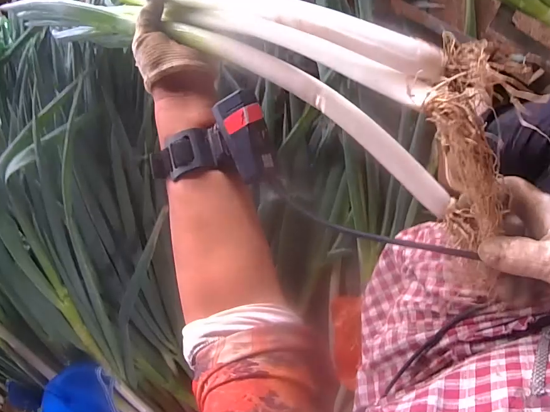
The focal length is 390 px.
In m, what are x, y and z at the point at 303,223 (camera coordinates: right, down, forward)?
(0.050, 0.031, 0.695)

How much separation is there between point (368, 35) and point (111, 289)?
62.2cm

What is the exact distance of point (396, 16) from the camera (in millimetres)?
610

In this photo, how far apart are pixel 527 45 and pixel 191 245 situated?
49.0 centimetres

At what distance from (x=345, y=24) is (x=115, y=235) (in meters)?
0.542

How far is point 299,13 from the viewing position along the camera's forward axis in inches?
9.06

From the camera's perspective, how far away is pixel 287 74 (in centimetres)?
28.0

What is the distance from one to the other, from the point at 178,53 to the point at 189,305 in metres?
0.206

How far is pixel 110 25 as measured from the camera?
36.5 cm

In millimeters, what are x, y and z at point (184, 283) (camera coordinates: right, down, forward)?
(-70, 59, 285)

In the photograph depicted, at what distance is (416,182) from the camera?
253 millimetres

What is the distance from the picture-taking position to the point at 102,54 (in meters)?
0.619

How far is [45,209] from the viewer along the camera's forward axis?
52.4cm

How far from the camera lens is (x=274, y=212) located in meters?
0.668

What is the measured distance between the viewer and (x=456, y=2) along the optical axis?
605 mm

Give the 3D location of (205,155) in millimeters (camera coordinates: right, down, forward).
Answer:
(-55, -38, 298)
